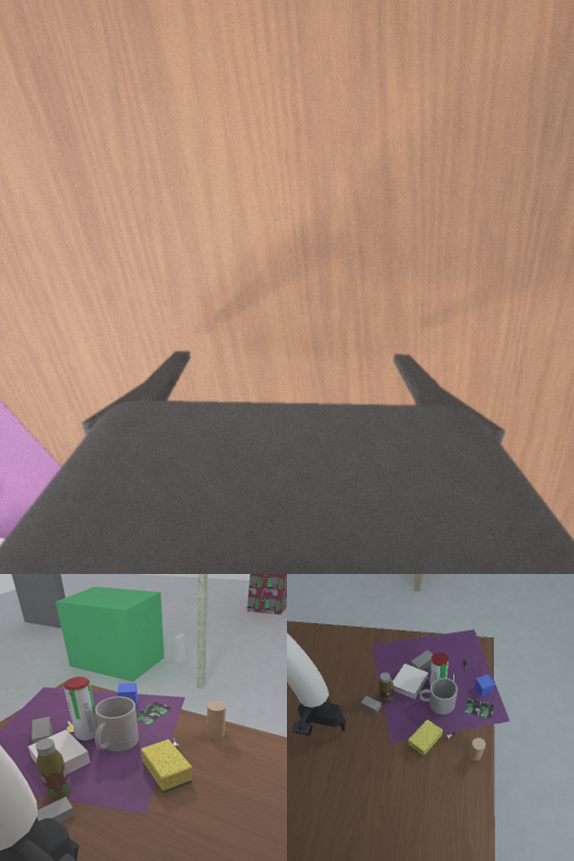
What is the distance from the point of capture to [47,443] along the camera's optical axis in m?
0.19

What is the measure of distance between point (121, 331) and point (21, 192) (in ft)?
0.27

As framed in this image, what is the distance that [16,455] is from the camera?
198 mm

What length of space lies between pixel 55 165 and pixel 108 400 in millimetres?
132

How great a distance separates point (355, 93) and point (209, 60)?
0.06m

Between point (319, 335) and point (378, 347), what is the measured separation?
0.108 ft

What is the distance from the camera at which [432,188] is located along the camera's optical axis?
13.5 centimetres

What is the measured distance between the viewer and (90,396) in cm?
18.0

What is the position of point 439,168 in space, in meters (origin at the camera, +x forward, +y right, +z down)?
(0.132, 0.068, -0.052)

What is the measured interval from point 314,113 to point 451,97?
5.7 centimetres

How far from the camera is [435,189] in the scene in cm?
13.5

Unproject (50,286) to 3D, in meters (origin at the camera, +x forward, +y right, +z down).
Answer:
(0.157, -0.125, 0.000)

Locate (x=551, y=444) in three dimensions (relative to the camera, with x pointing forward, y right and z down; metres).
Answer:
(0.182, 0.161, 0.096)

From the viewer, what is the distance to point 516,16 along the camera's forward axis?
4.48 inches

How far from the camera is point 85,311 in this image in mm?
161

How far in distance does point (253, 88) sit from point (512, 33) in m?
0.10

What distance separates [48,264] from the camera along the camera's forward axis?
15.3cm

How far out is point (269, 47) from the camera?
0.391 ft
